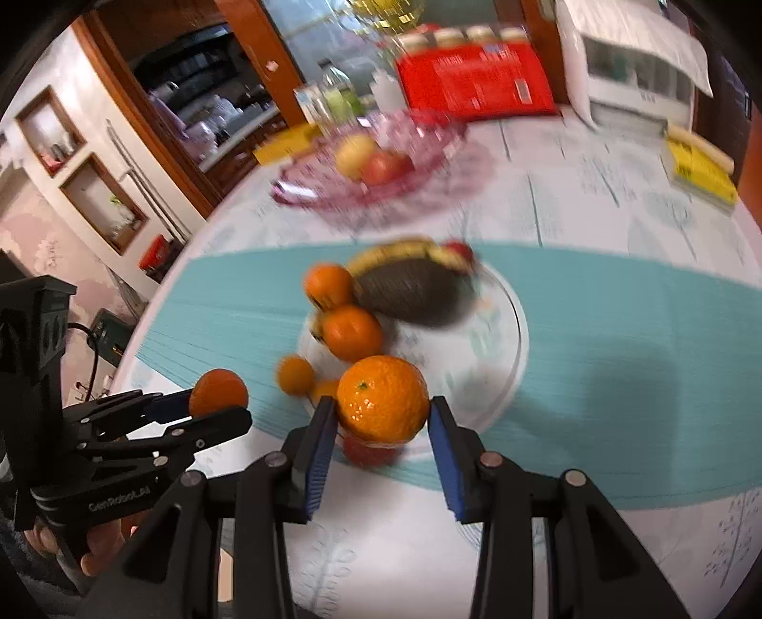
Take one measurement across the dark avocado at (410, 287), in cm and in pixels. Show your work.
True size ≈ 4.7 cm
Edges: (401, 320), (419, 258)
Size in the image = √((419 − 401)² + (320 − 258)²) = 65 px
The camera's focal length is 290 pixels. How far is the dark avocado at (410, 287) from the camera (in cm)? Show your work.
Depth = focal length × true size / size in the image = 290 × 4.7 / 65 = 21.0 cm
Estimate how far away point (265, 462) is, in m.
0.073
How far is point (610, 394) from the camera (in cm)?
16.1
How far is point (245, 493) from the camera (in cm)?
6.0
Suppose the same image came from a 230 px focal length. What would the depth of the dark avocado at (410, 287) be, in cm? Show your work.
Depth = focal length × true size / size in the image = 230 × 4.7 / 65 = 16.6 cm
